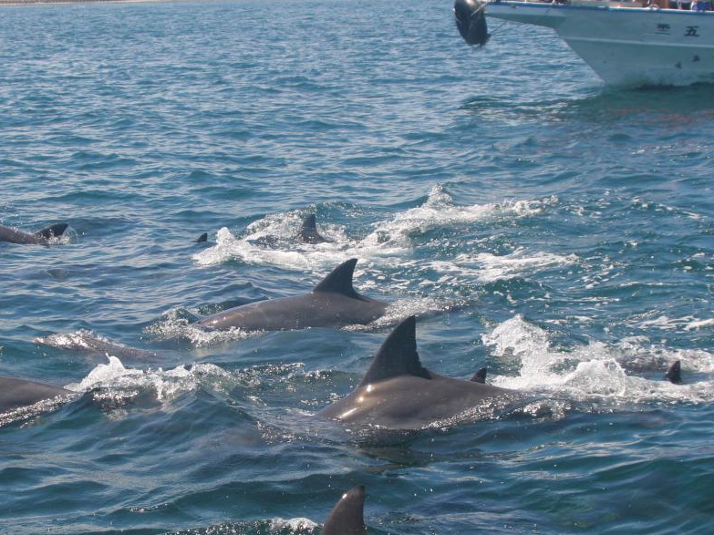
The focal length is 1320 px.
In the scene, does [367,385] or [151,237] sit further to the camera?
[151,237]

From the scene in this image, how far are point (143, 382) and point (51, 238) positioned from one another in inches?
342

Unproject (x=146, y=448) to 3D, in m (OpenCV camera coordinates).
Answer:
(-1.96, 1.68, 12.14)

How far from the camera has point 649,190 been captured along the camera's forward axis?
2528 centimetres

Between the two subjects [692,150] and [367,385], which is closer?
[367,385]

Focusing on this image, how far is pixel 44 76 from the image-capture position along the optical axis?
60694 mm

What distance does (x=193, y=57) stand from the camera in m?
73.0

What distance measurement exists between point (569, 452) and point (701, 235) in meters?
10.1

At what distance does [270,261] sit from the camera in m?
20.2

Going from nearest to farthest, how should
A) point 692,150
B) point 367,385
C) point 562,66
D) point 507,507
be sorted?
point 507,507 → point 367,385 → point 692,150 → point 562,66

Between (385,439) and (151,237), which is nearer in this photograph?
(385,439)

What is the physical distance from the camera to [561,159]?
29552 millimetres

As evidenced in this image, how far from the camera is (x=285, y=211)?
2437 cm

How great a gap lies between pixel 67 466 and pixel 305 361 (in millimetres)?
3736

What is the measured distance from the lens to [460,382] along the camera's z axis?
12.7 metres

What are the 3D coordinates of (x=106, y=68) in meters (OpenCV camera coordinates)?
(-12.39, -9.81, 65.07)

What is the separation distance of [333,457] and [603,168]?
17819mm

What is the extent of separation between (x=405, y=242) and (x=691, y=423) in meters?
9.24

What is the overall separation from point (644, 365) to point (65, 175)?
1884 centimetres

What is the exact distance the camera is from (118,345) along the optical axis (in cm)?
1533

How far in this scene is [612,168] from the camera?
28012mm

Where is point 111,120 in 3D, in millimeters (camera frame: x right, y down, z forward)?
(-7693, -4599, 41254)

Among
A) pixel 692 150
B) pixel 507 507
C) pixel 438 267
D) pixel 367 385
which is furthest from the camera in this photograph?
pixel 692 150
